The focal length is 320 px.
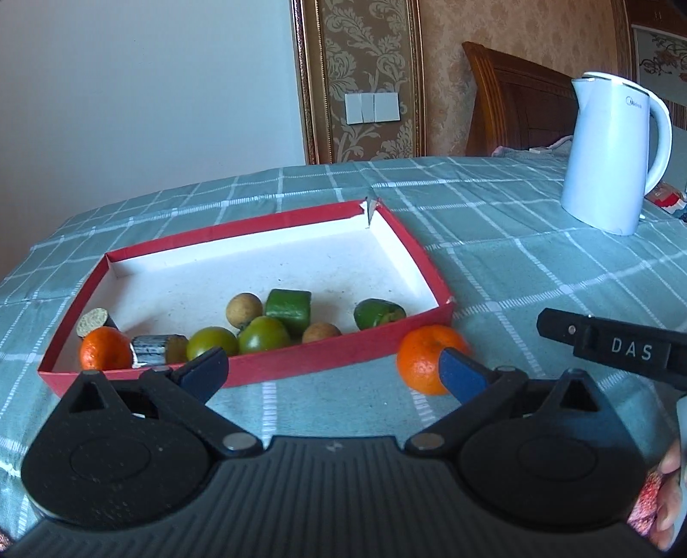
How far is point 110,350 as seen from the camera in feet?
0.56

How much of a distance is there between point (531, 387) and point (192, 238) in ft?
1.07

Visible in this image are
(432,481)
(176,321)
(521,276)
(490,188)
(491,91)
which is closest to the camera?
(432,481)

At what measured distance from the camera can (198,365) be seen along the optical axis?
0.10m

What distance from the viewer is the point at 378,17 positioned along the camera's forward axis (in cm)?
67.9

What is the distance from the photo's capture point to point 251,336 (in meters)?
0.18

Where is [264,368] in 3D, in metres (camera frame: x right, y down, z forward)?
(-0.041, 0.057, 0.179)

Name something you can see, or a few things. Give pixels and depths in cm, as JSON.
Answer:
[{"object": "loose orange", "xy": [423, 359], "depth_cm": 16.4}, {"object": "checked tablecloth", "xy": [494, 266], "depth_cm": 28.2}, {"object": "red tray", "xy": [301, 365], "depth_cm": 18.5}]

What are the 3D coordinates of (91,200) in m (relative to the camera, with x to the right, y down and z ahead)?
(-0.672, -0.198, 0.683)

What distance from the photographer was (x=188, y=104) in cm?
67.9

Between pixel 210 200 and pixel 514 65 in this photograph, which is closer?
pixel 210 200

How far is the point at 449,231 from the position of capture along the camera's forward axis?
0.35 meters

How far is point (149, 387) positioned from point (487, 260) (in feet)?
0.98

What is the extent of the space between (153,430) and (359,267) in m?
0.25

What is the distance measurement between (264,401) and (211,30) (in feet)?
2.79

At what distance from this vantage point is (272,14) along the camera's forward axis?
0.62 meters

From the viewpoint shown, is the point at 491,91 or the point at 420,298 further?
the point at 491,91

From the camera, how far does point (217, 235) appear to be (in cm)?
32.4
